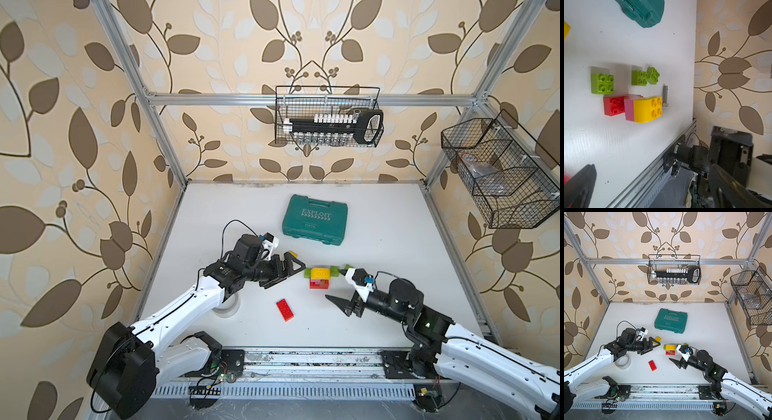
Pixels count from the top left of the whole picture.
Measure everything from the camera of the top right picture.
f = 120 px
Does the ray from the fingers go within 3 cm of the grey bolt located at (665, 96)? Write 1 for yes and 0 for no.
Answer:
0
What's the along-axis gap between the gripper tips and the grey bolt located at (665, 96)?
Answer:
about 28.5 cm
